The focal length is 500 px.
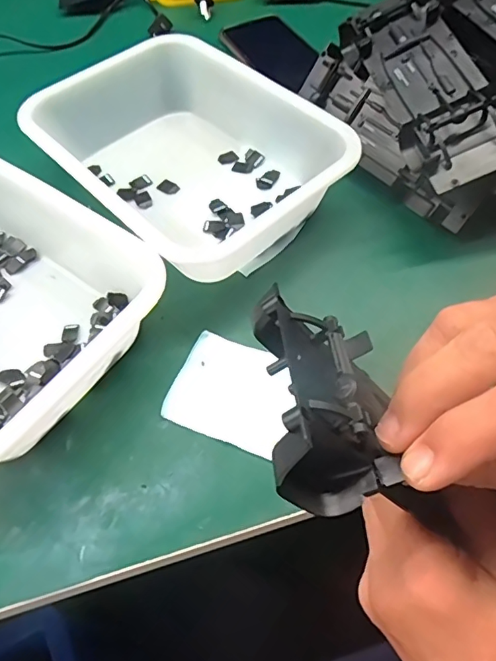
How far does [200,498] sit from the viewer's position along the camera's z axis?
304 mm

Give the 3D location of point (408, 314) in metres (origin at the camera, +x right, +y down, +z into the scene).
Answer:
(0.119, -0.012, 0.372)

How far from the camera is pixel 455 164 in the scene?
1.184 ft

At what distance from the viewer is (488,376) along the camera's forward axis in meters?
0.154

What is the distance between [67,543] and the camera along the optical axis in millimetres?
291

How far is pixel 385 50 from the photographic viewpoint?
41.1 cm

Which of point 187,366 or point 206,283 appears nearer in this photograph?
point 187,366

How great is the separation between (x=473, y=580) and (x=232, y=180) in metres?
0.363

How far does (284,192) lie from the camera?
0.438 m

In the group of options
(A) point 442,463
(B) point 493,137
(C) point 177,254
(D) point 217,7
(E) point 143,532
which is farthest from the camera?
(D) point 217,7

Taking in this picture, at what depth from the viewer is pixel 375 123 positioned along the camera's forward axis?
16.76 inches

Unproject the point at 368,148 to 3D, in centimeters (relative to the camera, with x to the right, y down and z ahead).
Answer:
(10.3, -15.6, 42.9)

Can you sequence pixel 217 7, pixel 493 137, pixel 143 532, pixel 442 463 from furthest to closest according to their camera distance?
pixel 217 7 > pixel 493 137 > pixel 143 532 > pixel 442 463

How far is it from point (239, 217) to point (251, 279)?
63mm

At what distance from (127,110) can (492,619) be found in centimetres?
48.4

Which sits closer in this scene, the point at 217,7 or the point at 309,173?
the point at 309,173

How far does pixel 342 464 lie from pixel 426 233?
28.8cm

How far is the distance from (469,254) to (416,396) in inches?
10.77

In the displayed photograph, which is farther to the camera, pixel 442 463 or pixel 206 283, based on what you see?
pixel 206 283

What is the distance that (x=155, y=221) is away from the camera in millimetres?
425

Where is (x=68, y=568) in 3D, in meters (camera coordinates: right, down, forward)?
(-0.102, 0.135, 0.284)

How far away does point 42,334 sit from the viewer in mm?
367

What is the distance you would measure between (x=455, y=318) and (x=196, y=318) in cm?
22.7
